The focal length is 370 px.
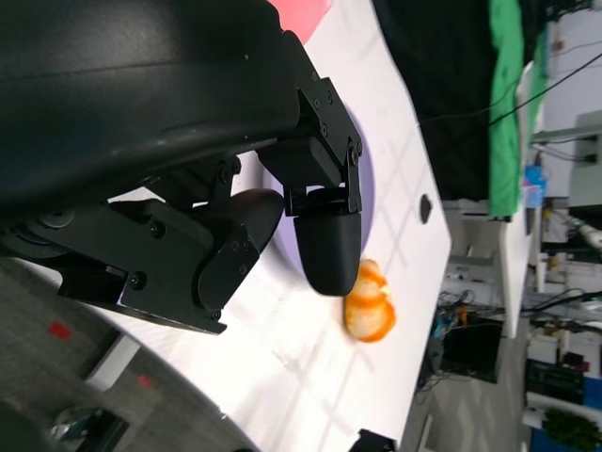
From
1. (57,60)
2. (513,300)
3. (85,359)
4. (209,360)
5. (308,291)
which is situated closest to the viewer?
(57,60)

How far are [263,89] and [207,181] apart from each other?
0.05m

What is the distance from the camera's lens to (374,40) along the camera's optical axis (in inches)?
22.60

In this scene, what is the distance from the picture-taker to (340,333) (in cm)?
48.3

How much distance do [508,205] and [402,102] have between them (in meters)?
0.55

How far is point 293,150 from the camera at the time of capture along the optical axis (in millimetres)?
122

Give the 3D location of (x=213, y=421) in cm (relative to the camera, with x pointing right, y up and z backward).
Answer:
(-27.8, -59.0, -111.8)

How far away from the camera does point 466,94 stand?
888 millimetres

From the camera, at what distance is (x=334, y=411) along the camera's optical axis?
47.5cm

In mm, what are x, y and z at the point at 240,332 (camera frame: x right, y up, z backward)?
(-60, -98, -341)

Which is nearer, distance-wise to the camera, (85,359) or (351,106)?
(351,106)

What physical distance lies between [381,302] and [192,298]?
1.361ft

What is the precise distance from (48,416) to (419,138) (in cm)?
95.7

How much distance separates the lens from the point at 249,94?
8.1cm

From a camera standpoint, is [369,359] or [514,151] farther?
[514,151]

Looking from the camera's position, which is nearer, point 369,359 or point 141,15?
point 141,15

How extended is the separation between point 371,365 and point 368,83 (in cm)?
42.3

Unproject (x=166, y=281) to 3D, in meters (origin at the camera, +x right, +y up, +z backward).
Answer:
(-0.033, -0.013, -0.088)

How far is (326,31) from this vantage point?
0.47 metres

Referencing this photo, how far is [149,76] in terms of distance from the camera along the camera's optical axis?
0.06 m

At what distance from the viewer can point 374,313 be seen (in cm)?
47.3

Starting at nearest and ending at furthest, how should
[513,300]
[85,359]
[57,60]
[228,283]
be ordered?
1. [57,60]
2. [228,283]
3. [85,359]
4. [513,300]

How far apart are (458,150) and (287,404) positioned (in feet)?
2.68
